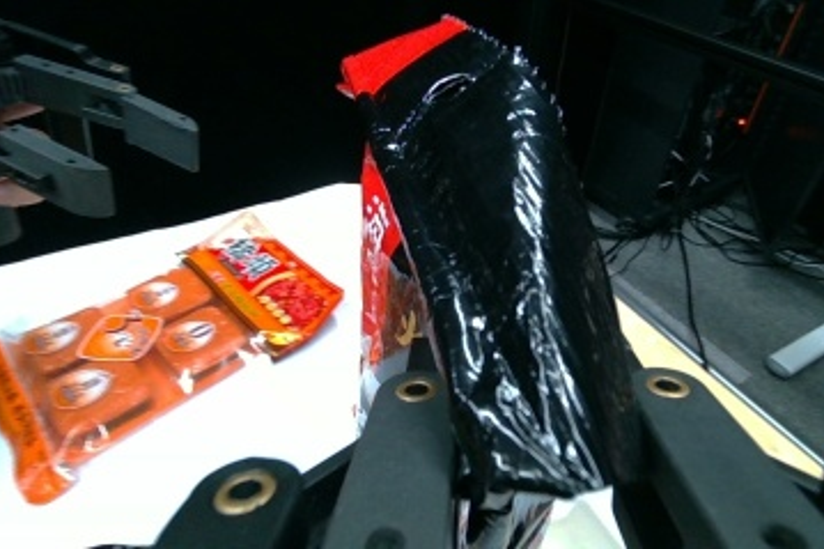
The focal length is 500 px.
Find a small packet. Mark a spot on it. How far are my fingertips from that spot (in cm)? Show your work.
Where the fingertips would meet: pixel (506, 302), depth ≈ 11.2 cm
Small packet: pixel (274, 290), depth ≈ 47.5 cm
Forward = object depth - fingertip depth = 47.5 - 11.2 = 36.3 cm
Right of the fingertips ≈ -19.3 cm
Down from the fingertips ≈ 1.0 cm
Straight-line distance = sqrt(forward^2 + right^2 + down^2) = sqrt(36.3^2 + (-19.3)^2 + 1.0^2) = 41.1 cm
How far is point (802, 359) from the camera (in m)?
1.342
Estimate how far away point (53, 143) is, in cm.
19.1
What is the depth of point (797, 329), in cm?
147.6
